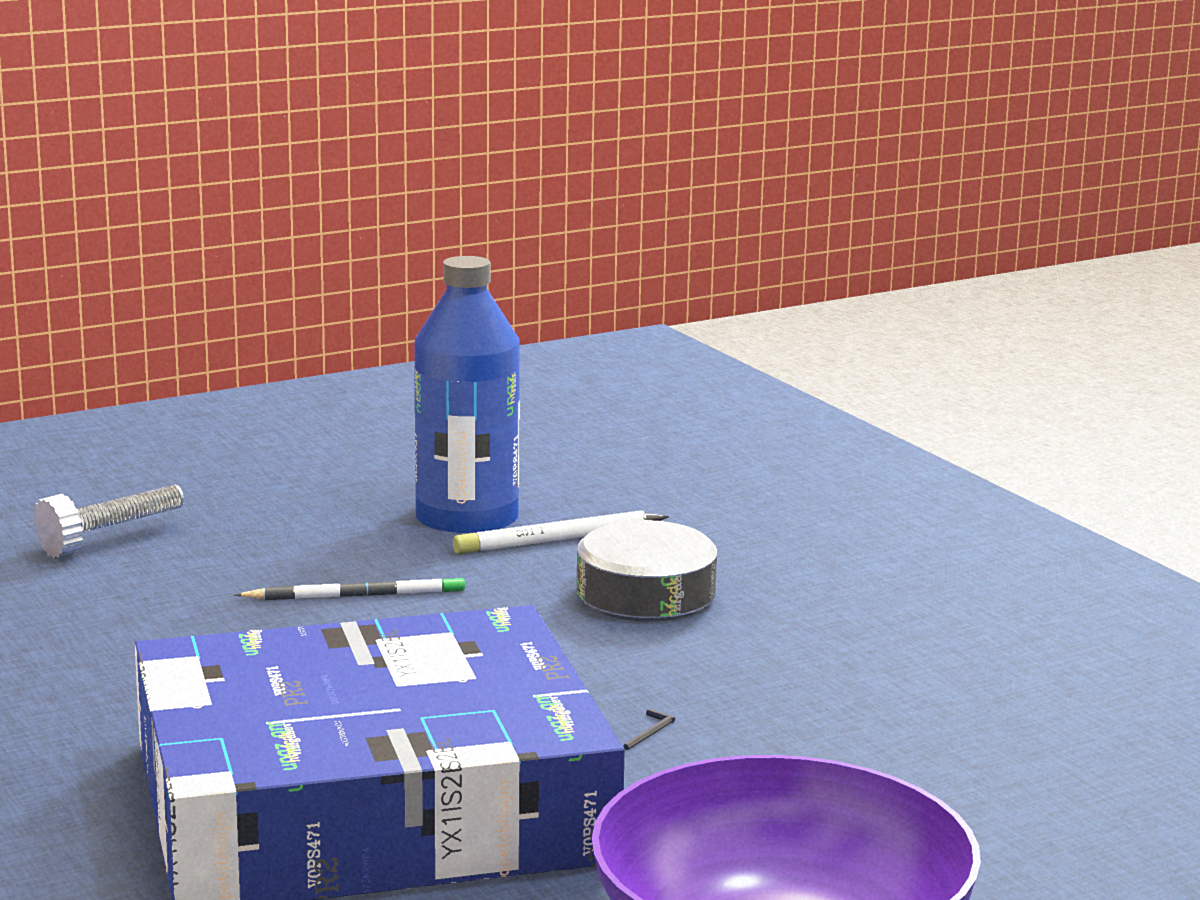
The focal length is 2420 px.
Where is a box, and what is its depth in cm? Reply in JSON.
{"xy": [370, 755], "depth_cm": 113.2}
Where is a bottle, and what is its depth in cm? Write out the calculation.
Pixel: (466, 407)
Edges: (467, 256), (467, 532)
Size in the image = 532 − 256 = 276 px
Real size ≈ 17.9 cm
Depth = focal length × real size / size in the image = 2420 × 17.9 / 276 = 156.9 cm
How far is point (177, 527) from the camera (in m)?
1.57
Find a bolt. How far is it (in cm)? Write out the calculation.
Pixel: (71, 523)
Edges: (35, 531), (182, 495)
Size in the image = √((182 − 35)² + (531 − 495)²) = 151 px
Real size ≈ 9.7 cm
Depth = focal length × real size / size in the image = 2420 × 9.7 / 151 = 155.5 cm
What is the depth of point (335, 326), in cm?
447.6
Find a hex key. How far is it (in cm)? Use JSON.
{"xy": [651, 730], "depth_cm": 129.5}
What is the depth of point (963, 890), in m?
1.03
